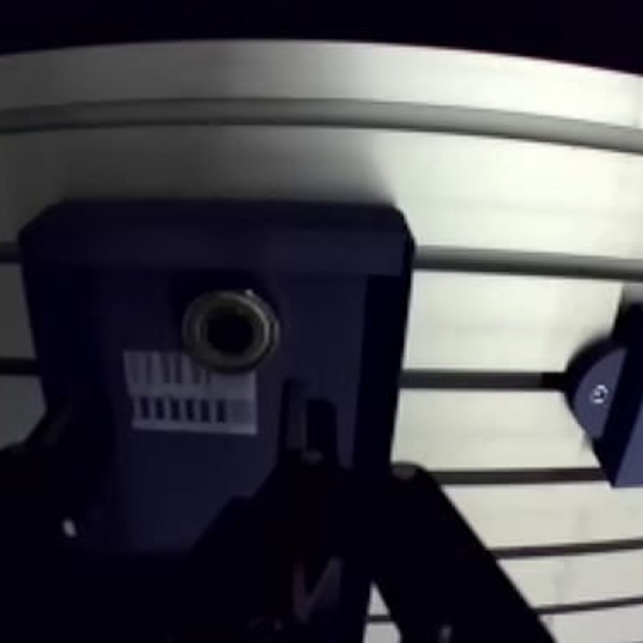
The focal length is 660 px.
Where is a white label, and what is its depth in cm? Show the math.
Location: (188, 399)
Endpoints: (127, 389), (255, 395)
Size in the image = sqrt((255 - 127)**2 + (395 - 389)**2) = 128 px
Real size ~ 5.0 cm
Depth = focal length * real size / size in the image = 660 * 5.0 / 128 = 25.8 cm
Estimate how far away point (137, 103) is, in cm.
20.8
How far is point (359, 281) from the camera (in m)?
0.225
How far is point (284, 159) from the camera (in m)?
0.213
